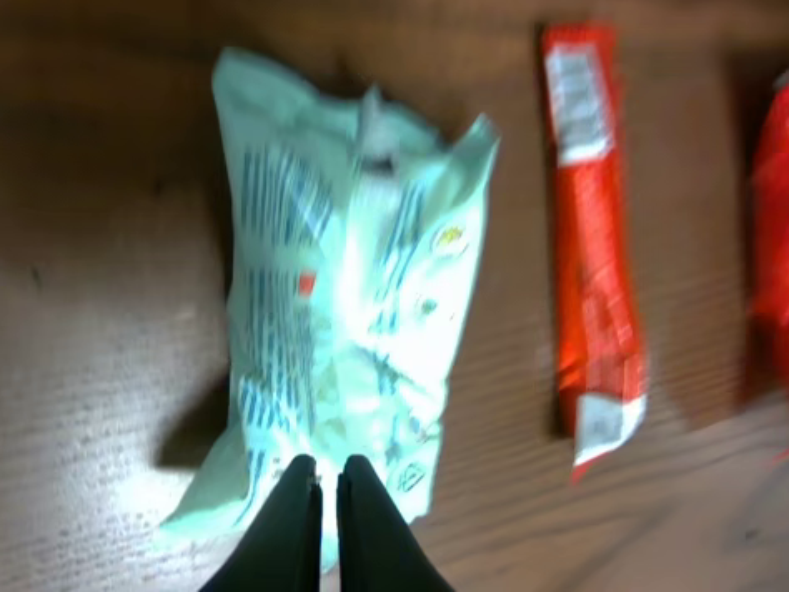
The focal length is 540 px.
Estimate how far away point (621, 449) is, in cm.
21.9
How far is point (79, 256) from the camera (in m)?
0.139
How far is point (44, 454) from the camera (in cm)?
14.7
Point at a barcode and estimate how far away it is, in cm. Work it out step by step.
Location: (576, 100)
Edges: (570, 47), (587, 160)
Size in the image = sqrt((587 - 570)^2 + (160 - 47)^2) = 114 px
True size ≈ 3.5 cm
Depth = focal length * true size / size in the image = 540 * 3.5 / 114 = 16.6 cm
